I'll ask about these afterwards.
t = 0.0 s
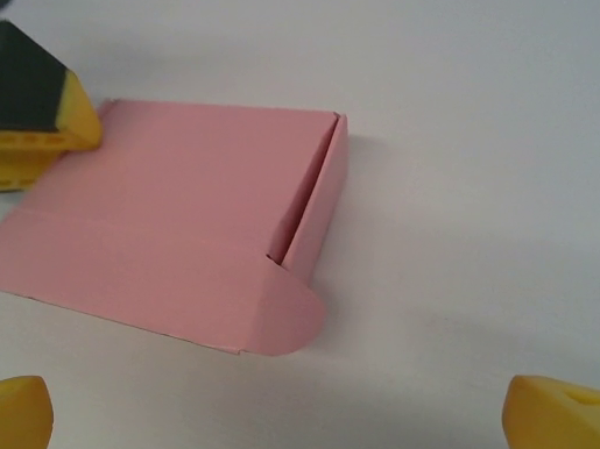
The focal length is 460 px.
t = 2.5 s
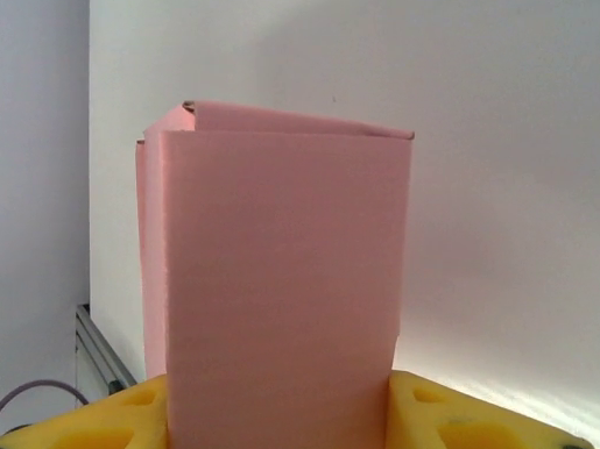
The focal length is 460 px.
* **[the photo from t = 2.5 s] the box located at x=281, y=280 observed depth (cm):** 7.1
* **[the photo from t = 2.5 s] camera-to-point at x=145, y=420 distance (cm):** 7.1
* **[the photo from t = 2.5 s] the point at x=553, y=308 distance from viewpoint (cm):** 15.1
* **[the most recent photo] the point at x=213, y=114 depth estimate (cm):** 6.6
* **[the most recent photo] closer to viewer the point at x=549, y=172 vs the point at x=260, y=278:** point at x=260, y=278
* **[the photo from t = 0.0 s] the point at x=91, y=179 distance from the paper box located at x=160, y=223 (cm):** 5.7
